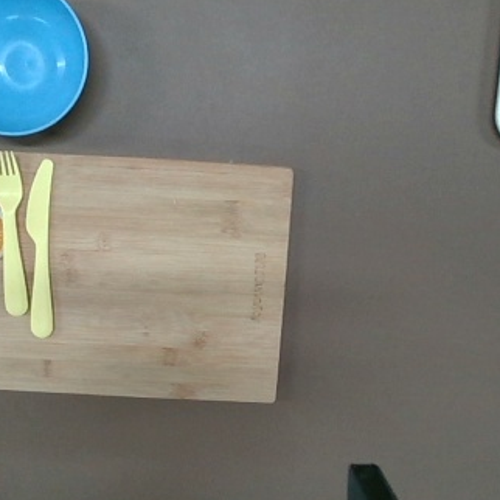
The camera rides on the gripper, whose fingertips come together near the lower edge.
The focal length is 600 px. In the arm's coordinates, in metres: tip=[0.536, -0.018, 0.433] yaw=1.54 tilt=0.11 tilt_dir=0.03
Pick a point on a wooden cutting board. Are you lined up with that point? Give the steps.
Wooden cutting board: at (168, 250)
Where the gripper would land: (196, 229)
Offset right in the picture ≈ -0.027 m
Offset up in the picture ≈ -0.020 m
Picture right, in the arm's axes = (cos(yaw), sin(yaw)) = (cos(1.54), sin(1.54)) = (0.031, 1.000)
Picture up, in the arm's axes = (-sin(yaw), cos(yaw)) = (-1.000, 0.031)
Move = offset right × picture right + offset up × picture up = -0.027 × (0.031, 1.000) + (-0.020) × (-1.000, 0.031) = (0.019, -0.028) m
Target = tip + move = (0.536, -0.018) + (0.019, -0.028) = (0.555, -0.046) m
Distance to move = √(0.019² + (-0.028)²) = 0.034 m
Lined up (within 0.02 m)? 0.034 ≥ 0.02, so no
